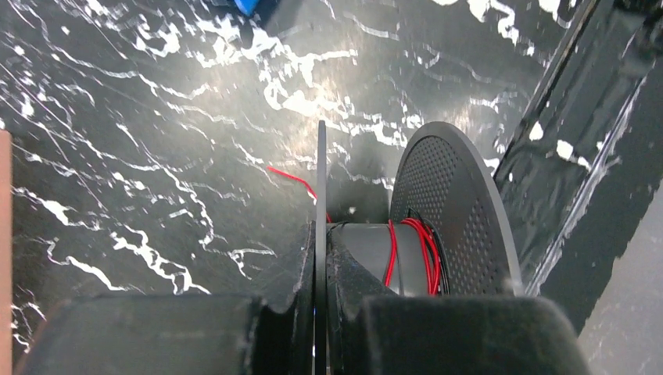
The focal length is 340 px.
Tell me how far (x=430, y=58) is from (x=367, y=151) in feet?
0.327

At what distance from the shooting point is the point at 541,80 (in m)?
0.296

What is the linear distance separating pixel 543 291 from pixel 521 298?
32.5cm

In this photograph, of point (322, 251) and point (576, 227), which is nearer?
point (322, 251)

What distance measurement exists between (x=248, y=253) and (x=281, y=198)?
59 mm

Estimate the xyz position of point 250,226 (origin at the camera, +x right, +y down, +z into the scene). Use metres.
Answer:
(-0.068, 0.033, 0.308)

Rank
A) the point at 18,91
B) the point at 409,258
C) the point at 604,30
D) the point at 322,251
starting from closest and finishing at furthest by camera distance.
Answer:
the point at 322,251 → the point at 409,258 → the point at 604,30 → the point at 18,91

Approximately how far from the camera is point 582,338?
29.6 cm

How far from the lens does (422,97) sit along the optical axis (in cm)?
30.0

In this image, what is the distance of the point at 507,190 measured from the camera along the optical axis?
11.83 inches

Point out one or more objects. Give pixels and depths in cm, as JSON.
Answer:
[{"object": "black spool", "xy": [457, 211], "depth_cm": 15.1}]

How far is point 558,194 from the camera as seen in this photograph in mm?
297

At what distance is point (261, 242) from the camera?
12.11 inches

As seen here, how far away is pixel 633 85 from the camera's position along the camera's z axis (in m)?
0.293

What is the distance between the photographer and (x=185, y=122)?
310mm

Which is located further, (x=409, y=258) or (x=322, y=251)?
(x=409, y=258)

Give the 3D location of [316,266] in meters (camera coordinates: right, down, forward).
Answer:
(-0.003, 0.023, 0.104)

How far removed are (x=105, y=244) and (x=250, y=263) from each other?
13.9 centimetres
